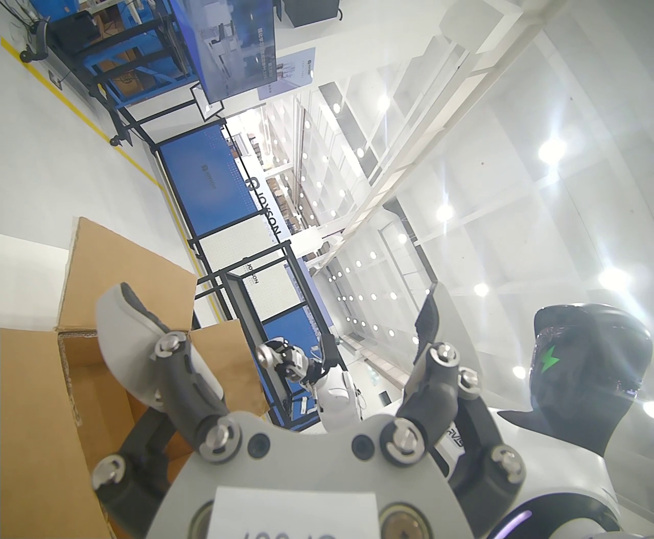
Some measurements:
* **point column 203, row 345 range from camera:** 51.4 centimeters
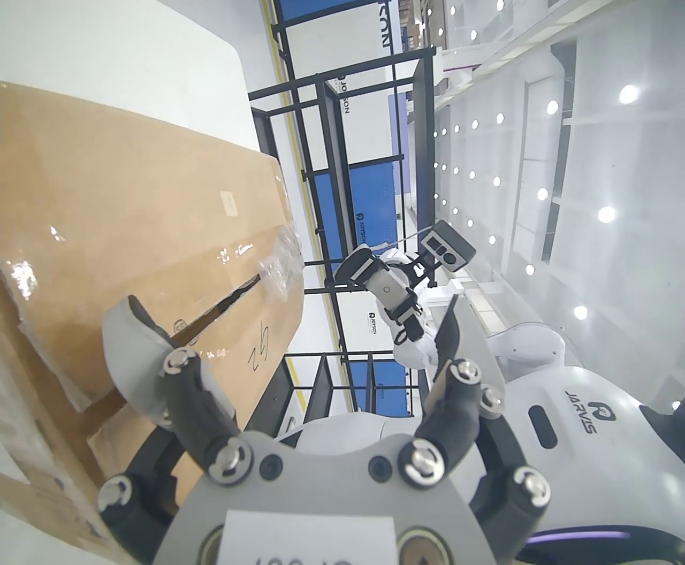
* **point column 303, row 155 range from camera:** 289.2 centimeters
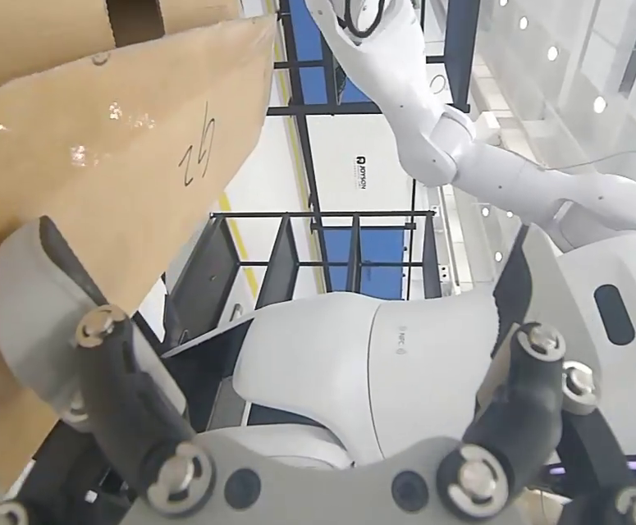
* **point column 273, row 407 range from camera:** 52.1 centimeters
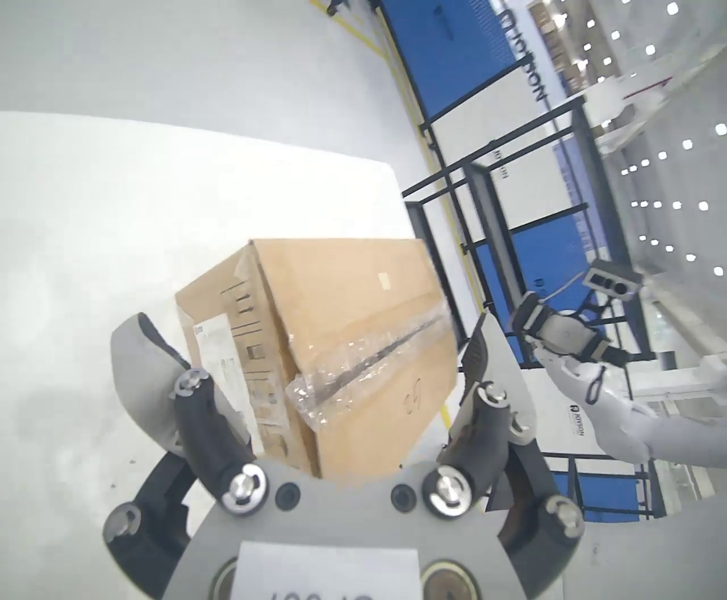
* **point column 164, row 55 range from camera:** 97.5 centimeters
